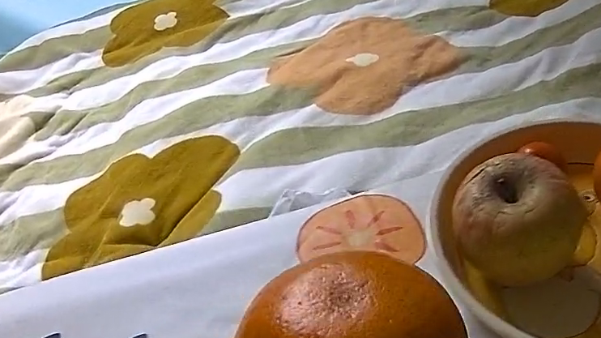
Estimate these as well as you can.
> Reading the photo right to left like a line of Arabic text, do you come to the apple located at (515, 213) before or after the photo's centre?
before
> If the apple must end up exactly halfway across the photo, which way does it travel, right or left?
left
